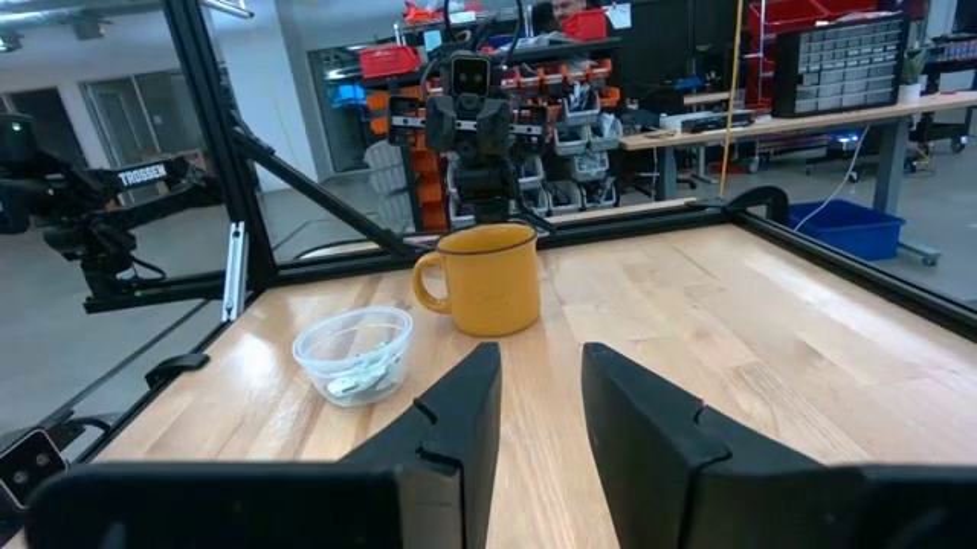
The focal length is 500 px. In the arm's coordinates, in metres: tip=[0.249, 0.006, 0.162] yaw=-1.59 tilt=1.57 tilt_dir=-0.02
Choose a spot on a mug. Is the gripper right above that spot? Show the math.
Mug: pixel (489, 278)
Going straight down, the gripper lands: below the picture
Gap right in the picture ~ -0.031 m
Gap up in the picture ~ 0.353 m
Picture right, in the arm's axes = (cos(yaw), sin(yaw)) = (cos(-1.59), sin(-1.59)) = (-0.019, -1.000)
Picture up, in the arm's axes = (-sin(yaw), cos(yaw)) = (1.000, -0.019)
Move = gap right * picture right + gap up * picture up = -0.031 * (-0.019, -1.000) + 0.353 * (1.000, -0.019) = (0.354, 0.024) m
New position = tip + move = (0.249, 0.006) + (0.354, 0.024) = (0.603, 0.030) m
Length of the move = sqrt(0.354**2 + 0.024**2) = 0.355 m
Lined up (within 0.02 m)? 0.355 >= 0.02, so no
